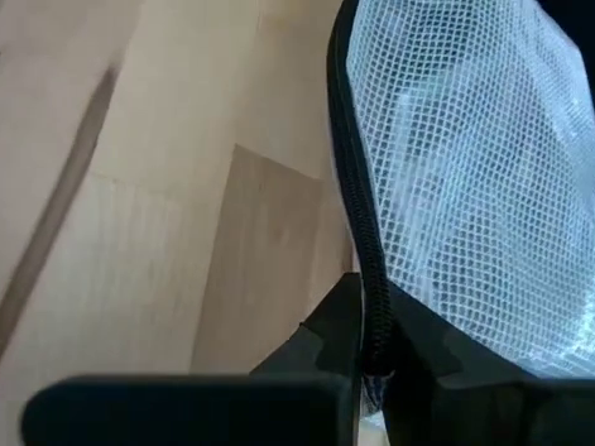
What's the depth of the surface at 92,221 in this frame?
4.9 in
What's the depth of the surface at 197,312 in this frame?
5.4 in
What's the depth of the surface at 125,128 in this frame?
5.3 in
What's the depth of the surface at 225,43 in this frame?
6.4 in
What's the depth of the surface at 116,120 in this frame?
5.2 in
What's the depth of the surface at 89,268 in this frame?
4.8 in
